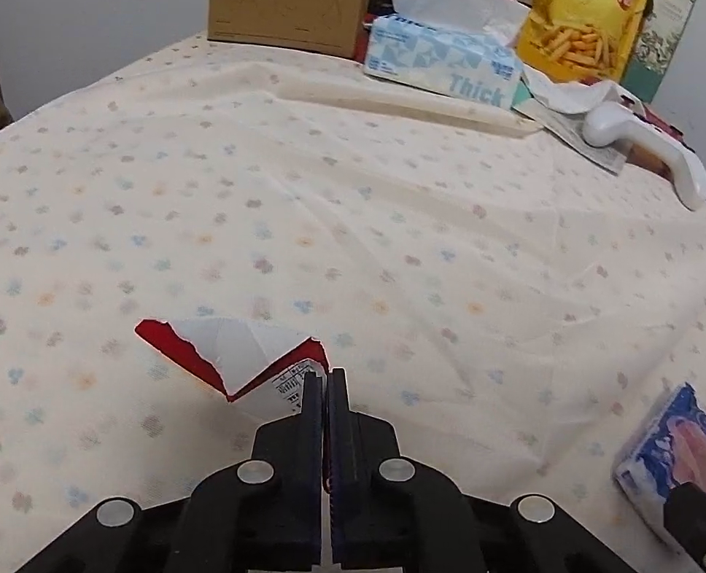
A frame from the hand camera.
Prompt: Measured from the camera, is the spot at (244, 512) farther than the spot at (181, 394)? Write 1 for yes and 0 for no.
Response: 0

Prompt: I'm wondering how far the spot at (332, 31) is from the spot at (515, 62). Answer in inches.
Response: I'd say 7.0 in.

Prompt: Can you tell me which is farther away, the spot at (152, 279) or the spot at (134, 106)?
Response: The spot at (134, 106) is deeper.

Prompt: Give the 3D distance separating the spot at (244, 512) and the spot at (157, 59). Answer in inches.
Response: About 16.1 in apart.

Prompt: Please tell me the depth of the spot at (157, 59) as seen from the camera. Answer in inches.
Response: About 13.8 in.

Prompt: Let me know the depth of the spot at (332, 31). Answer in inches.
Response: 15.3 in, roughly.

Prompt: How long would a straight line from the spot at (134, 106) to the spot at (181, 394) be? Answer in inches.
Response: That's roughly 9.3 in.

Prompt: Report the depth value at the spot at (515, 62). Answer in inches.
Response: It's roughly 13.4 in from the lens.

